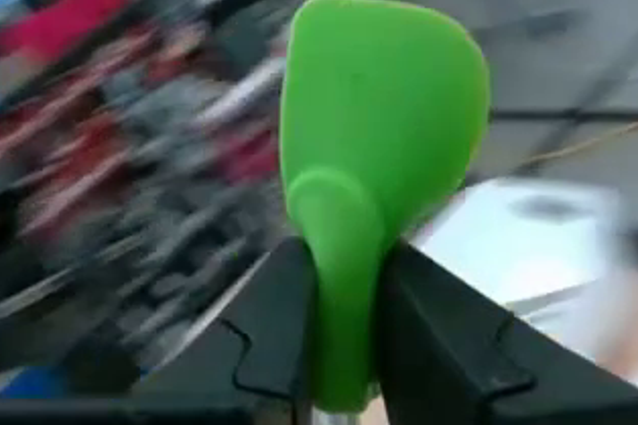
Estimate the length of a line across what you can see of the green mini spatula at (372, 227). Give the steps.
Real size: about 5.8 cm
Opposite edges: (354, 412), (395, 1)
Apparent size = sqrt((395 - 354)^2 + (412 - 1)^2) = 413 px
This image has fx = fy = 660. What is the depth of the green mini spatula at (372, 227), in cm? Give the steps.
Distance from the camera = focal length * real size / apparent size = 660 * 5.8 / 413 = 9.3 cm
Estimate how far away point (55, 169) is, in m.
2.082
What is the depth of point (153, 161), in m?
2.176
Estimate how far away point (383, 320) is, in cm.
8.9
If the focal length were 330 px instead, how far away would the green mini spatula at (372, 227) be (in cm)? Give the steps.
Distance from the camera = focal length * real size / apparent size = 330 * 5.8 / 413 = 4.6 cm
